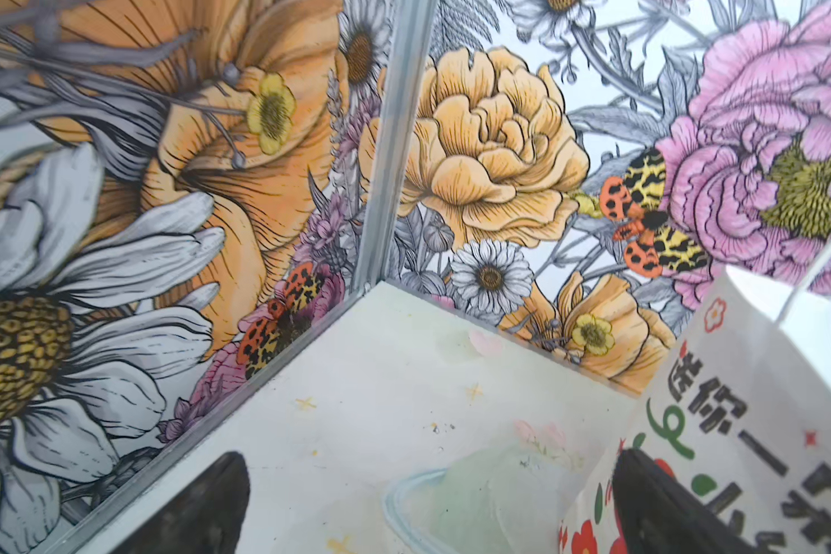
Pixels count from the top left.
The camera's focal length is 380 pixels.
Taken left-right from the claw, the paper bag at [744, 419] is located 0.139 metres right.
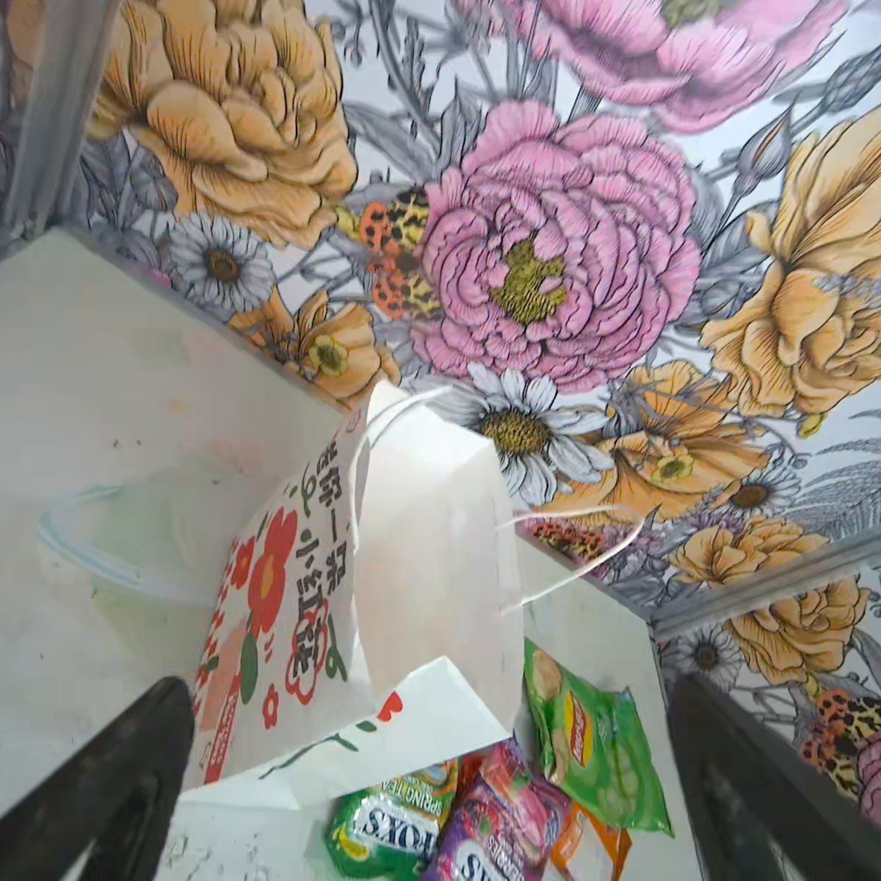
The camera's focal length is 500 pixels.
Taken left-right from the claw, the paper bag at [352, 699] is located 0.037 metres left.
